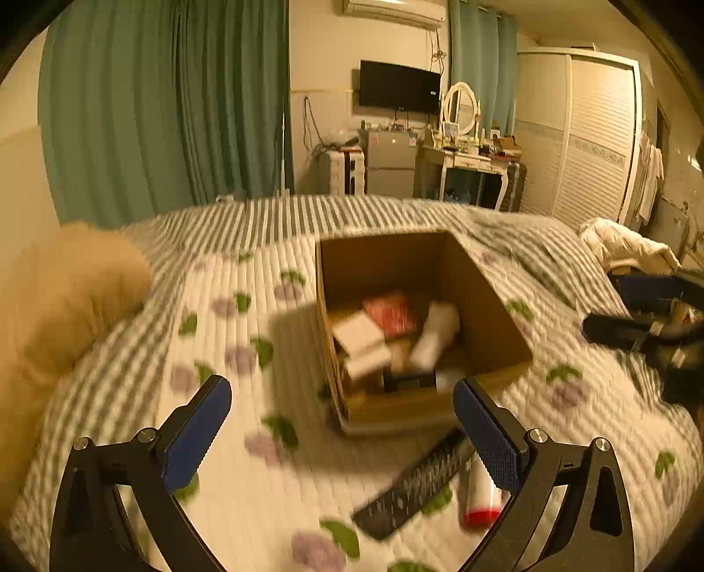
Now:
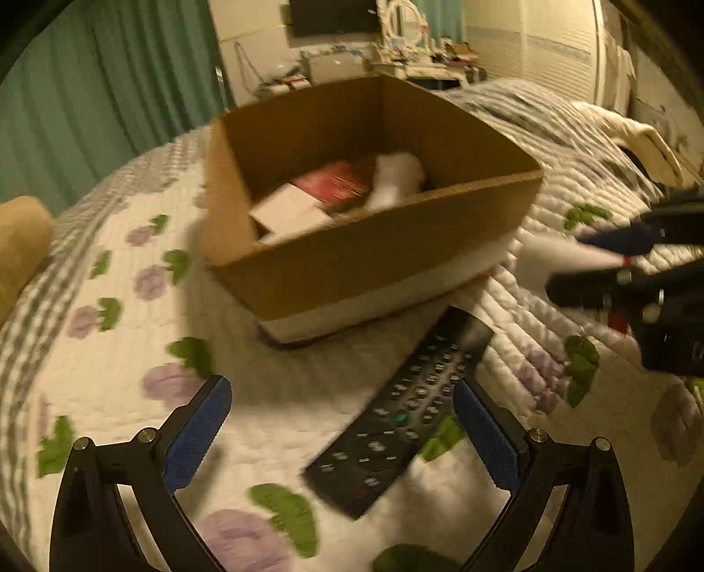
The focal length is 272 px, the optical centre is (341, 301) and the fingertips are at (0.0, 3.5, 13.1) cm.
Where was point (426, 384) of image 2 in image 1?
[433, 469]
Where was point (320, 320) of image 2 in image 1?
[376, 428]
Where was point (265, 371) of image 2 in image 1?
[334, 450]
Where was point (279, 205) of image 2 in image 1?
[353, 329]
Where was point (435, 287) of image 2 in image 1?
[449, 418]
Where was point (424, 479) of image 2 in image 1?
[421, 525]
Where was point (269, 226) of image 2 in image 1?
[345, 347]
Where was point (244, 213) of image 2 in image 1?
[328, 331]
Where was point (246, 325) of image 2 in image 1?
[319, 414]
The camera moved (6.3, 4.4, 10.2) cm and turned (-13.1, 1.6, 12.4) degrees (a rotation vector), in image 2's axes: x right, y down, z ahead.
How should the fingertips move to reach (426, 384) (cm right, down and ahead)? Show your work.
Same point in image 1: (433, 469)
Lens distortion: too large to triangulate
Depth ≈ 15.4 cm
Right of the camera ≈ 5.1 cm
Down from the camera ≈ 5.0 cm
Offset = (right, down, depth) - fingertips = (5.1, 5.0, 15.4) - (0.0, 3.5, 13.1) = (5.1, 1.5, 2.3) cm
Is that point where the fingertips would close? no
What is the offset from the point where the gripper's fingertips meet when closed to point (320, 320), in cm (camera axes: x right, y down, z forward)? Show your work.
Same point in image 1: (376, 428)
Lens distortion: too large to triangulate
Depth ≈ 16.2 cm
Right of the camera = (x - centre x) × depth / focal length = (320 - 341) × 16.2 / 272 = -1.3 cm
Down from the camera = (y - centre y) × depth / focal length = (320 - 301) × 16.2 / 272 = 1.1 cm
Offset = (right, down, depth) - fingertips = (-1.3, 1.1, 16.2) - (0.0, 3.5, 13.1) = (-1.3, -2.4, 3.1) cm
Is that point where the fingertips would close? no
